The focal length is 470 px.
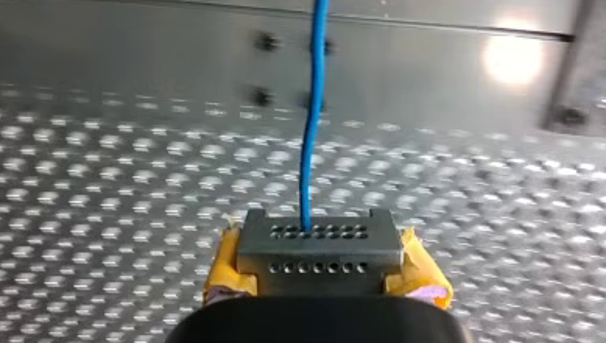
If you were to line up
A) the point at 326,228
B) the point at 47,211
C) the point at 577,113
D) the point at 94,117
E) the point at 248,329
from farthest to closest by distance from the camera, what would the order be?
the point at 47,211 → the point at 94,117 → the point at 577,113 → the point at 326,228 → the point at 248,329

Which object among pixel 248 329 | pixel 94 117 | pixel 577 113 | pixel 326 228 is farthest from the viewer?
pixel 94 117

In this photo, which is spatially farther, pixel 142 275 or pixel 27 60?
pixel 142 275

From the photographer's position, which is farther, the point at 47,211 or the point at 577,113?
the point at 47,211

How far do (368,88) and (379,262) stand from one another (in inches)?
6.30

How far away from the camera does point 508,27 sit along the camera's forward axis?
24.4 cm

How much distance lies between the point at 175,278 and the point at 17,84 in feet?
0.484

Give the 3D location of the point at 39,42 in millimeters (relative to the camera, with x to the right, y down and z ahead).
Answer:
(-146, -71, 265)

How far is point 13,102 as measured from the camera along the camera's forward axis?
27.7 centimetres

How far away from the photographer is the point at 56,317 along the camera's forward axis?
1.060ft

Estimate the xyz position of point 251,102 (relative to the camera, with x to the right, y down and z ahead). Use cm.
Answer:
(-2.9, -3.9, 26.7)

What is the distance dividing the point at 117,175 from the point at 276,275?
0.657 feet

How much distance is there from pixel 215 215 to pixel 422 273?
0.639 ft

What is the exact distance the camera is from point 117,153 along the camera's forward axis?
28.2 cm

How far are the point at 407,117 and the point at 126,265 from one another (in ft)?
0.657

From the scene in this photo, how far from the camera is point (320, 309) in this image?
0.080 m

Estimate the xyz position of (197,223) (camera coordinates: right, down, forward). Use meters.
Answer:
(-0.066, 0.033, 0.293)

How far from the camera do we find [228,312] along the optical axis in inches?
3.19

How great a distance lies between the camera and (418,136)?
266 millimetres

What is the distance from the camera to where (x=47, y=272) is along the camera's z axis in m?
0.312

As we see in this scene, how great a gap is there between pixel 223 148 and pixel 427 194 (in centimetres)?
12.4

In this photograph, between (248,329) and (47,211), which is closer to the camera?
(248,329)

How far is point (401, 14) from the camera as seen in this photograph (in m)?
0.246
